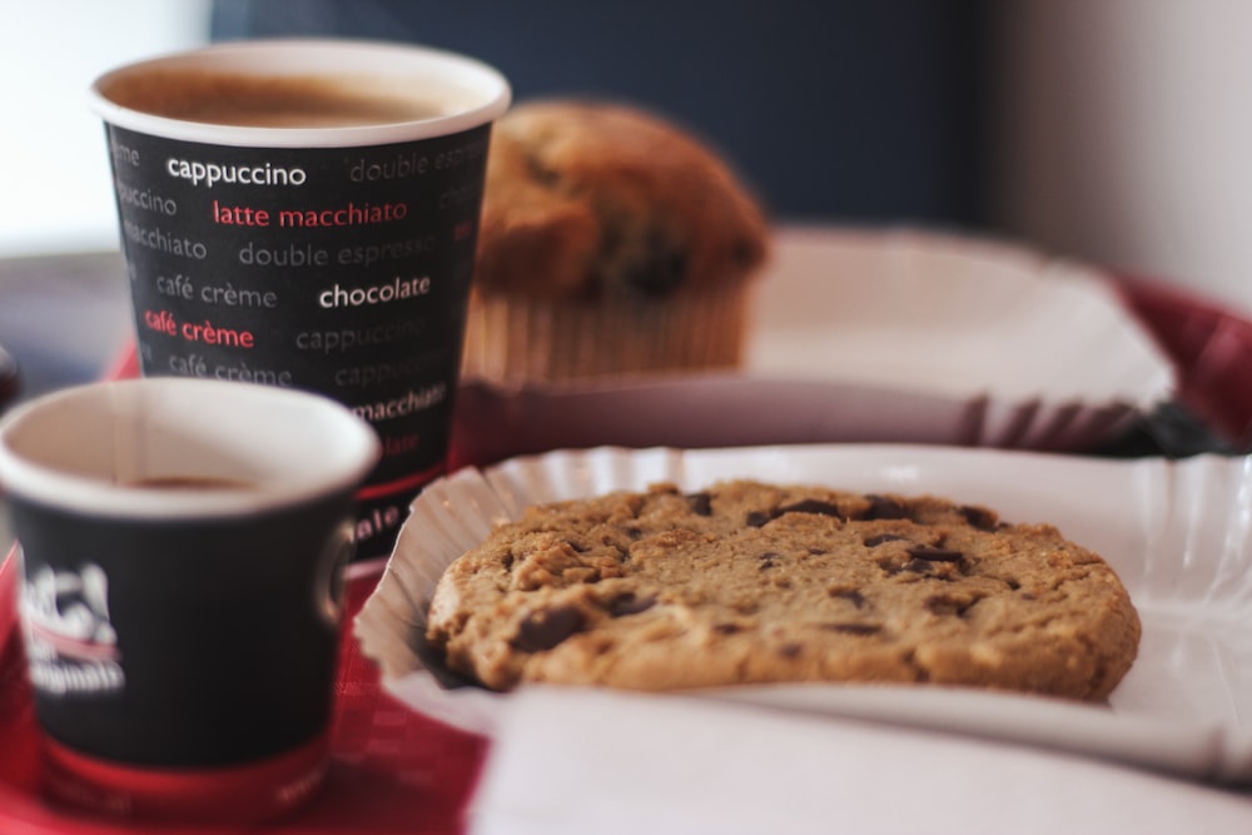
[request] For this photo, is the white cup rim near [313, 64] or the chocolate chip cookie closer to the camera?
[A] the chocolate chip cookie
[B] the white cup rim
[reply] [A] the chocolate chip cookie
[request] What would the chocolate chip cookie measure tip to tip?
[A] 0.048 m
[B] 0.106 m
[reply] [B] 0.106 m
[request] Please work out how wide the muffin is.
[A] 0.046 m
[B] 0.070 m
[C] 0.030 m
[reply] [B] 0.070 m
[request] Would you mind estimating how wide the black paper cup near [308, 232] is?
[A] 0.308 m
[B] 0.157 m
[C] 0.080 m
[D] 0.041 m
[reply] [C] 0.080 m
